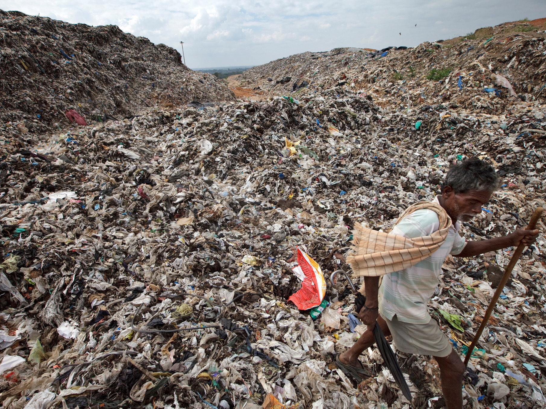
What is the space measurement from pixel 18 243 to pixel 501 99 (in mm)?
12181

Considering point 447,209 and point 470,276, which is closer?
point 447,209

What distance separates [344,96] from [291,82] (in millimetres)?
13788

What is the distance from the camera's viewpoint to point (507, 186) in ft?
17.1

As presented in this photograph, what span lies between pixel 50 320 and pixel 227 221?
2.44 m

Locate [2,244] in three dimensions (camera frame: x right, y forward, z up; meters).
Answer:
(-3.17, 2.83, -0.46)

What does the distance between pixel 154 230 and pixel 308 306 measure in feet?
8.68

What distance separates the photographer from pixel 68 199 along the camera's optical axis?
419 cm

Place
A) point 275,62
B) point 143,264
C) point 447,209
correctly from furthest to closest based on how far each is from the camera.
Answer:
point 275,62 → point 143,264 → point 447,209

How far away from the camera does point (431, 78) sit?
422 inches

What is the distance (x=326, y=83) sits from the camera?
16637mm

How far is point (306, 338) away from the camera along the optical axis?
2384 mm

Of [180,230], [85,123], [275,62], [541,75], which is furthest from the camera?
[275,62]

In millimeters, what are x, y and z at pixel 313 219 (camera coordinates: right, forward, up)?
(698, 4436, -258)

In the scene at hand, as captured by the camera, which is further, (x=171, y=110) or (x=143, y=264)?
(x=171, y=110)

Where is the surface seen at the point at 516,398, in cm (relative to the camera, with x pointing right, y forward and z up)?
(193, 206, -154)

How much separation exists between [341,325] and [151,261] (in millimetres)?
2432

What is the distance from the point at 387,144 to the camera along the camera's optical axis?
717 cm

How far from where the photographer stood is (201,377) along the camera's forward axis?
1.92 m

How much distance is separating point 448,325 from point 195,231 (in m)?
3.36

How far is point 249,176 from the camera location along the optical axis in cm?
549

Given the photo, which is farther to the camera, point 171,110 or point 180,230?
point 171,110

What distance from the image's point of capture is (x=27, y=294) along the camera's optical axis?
2.58 m
